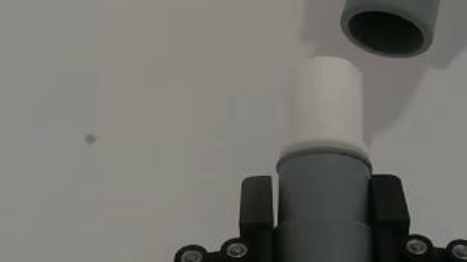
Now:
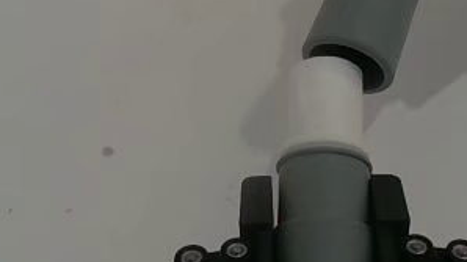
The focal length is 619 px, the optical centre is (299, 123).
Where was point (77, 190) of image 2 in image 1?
[61, 177]
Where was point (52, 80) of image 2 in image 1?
[36, 72]
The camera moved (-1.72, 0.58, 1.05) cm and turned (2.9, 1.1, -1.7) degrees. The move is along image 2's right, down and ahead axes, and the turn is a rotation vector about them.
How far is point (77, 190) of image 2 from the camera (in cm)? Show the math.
Same point in image 1: (61, 177)
Lens distortion: small
Without the rotation = (61, 177) rotated by (-2.9, -1.1, 1.7) degrees = (44, 202)
Parallax in x = 44 - 77 = -33 px
Pixels from centre = 44 - 299 = -255 px
Depth = (focal length × move right - pixels from centre × move ahead) / parallax = (619 × (-1.72) - (-255) × 1.05) / (-33) = (-1064.68 - (-267.75)) / (-33) = -796.93 / (-33) = 24.1 cm
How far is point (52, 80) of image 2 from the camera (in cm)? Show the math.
Same point in image 1: (36, 72)
Lens distortion: small
Without the rotation = (36, 72) rotated by (-2.9, -1.1, 1.7) degrees = (24, 95)
Parallax in x = 24 - 52 = -28 px
Pixels from centre = 24 - 299 = -275 px
Depth = (focal length × move right - pixels from centre × move ahead) / parallax = (619 × (-1.72) - (-275) × 1.05) / (-28) = (-1064.68 - (-288.75)) / (-28) = -775.93 / (-28) = 27.7 cm
